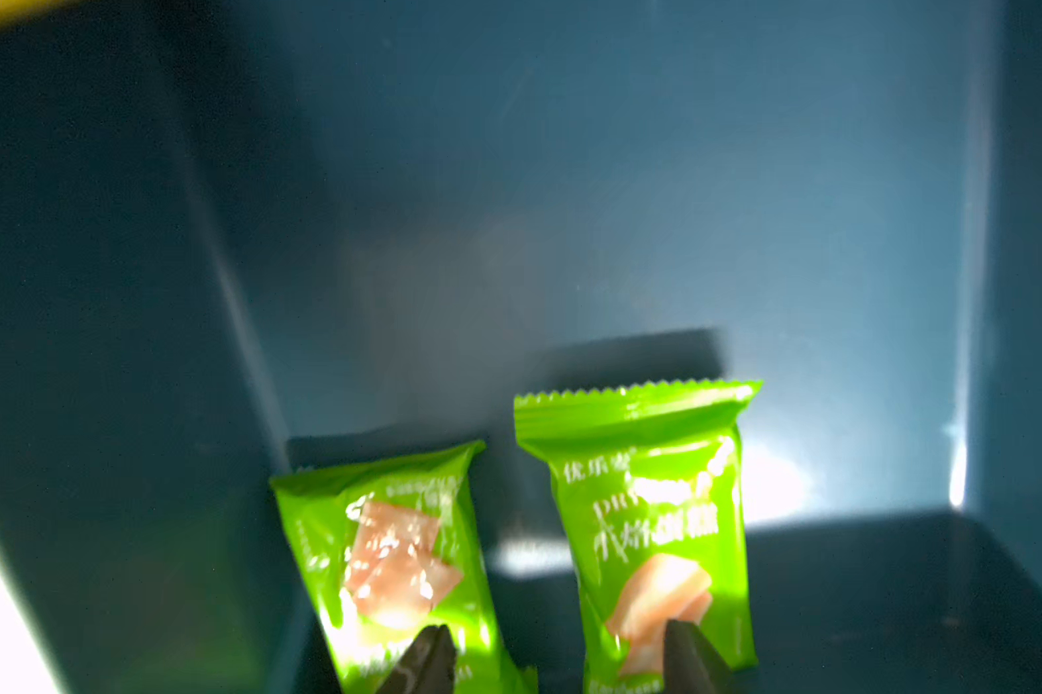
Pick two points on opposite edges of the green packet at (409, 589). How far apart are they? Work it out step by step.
True span ≈ 4.3 cm
Endpoints: (316, 611), (485, 572)
Span in the image = sqrt((485 - 316)^2 + (611 - 572)^2) = 173 px
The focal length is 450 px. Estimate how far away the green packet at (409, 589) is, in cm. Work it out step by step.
Distance = focal length * true span / span in the image = 450 * 4.3 / 173 = 11.2 cm
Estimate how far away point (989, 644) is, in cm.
13.0
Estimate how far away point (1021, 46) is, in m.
0.098
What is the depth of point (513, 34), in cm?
10.1
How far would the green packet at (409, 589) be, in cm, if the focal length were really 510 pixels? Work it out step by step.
Distance = focal length * true span / span in the image = 510 * 4.3 / 173 = 12.7 cm
